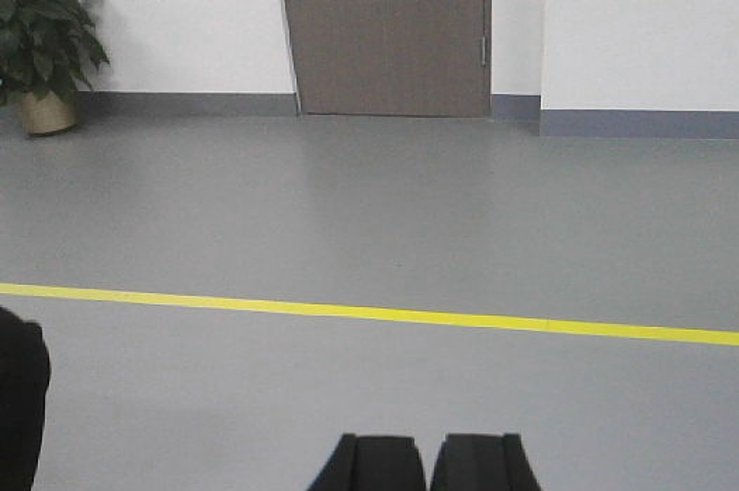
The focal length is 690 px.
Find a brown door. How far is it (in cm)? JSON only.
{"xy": [387, 58], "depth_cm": 316.8}
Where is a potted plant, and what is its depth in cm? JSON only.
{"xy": [42, 58], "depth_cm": 307.7}
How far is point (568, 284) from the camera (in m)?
1.890
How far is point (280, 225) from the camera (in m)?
2.325
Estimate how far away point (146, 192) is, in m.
2.636
